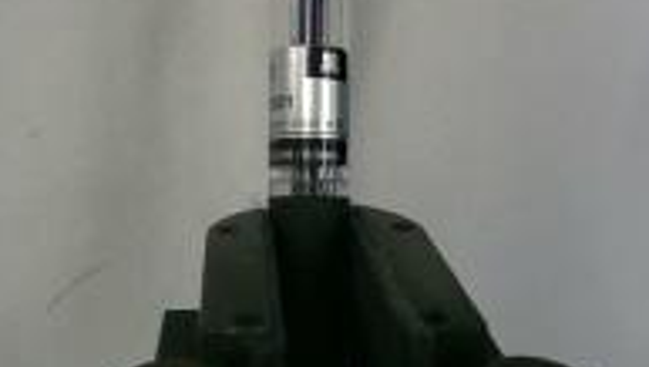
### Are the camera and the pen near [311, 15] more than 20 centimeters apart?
nope

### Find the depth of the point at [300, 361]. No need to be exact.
About 9 centimeters from the camera.

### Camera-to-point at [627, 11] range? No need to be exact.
Close to 17 centimeters.

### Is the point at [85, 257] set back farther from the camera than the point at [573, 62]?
nope

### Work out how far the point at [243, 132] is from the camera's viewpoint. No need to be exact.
15 centimeters, roughly.

